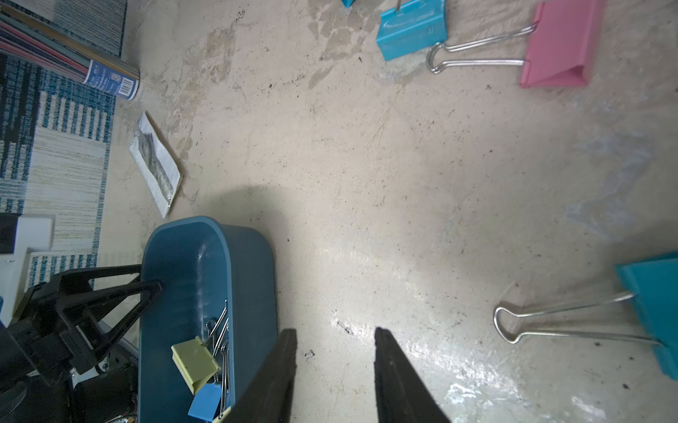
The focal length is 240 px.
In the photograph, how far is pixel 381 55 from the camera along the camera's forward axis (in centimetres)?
21.7

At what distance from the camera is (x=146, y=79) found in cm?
47.2

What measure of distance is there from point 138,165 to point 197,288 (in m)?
0.295

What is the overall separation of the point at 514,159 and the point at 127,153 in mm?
644

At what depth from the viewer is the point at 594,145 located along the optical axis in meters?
0.142

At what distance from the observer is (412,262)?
189mm

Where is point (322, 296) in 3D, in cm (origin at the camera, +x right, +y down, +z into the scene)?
(-1.2, 7.8, 22.9)

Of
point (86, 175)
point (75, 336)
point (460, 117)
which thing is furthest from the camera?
point (86, 175)

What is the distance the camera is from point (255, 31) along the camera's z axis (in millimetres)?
311

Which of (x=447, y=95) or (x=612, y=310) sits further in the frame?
(x=447, y=95)

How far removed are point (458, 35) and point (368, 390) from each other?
277 millimetres

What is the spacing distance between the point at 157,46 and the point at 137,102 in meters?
0.111

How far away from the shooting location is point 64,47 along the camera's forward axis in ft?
1.303

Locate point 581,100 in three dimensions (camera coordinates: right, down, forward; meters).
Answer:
(0.153, -0.063, 0.147)

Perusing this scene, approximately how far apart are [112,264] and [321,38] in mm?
575

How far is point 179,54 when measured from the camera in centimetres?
41.0

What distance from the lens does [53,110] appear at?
0.508 m

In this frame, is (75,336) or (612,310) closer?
(612,310)

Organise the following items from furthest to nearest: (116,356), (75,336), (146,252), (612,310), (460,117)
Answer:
(116,356)
(146,252)
(75,336)
(460,117)
(612,310)

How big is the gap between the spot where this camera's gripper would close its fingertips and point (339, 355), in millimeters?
140

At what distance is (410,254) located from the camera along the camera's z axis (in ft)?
0.625

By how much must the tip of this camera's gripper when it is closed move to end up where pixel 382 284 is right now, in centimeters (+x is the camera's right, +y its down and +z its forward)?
(3.9, 0.8, 10.5)

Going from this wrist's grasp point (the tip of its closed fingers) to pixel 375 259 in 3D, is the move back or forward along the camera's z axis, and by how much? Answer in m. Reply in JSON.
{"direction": "forward", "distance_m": 0.110}

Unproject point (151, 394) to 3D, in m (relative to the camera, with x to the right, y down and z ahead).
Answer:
(-0.208, 0.196, 0.269)

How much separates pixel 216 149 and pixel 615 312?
0.404 m

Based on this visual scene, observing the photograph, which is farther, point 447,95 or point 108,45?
point 108,45

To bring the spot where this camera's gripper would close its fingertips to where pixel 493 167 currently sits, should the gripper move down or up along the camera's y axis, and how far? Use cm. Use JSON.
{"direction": "up", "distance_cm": 7.9}
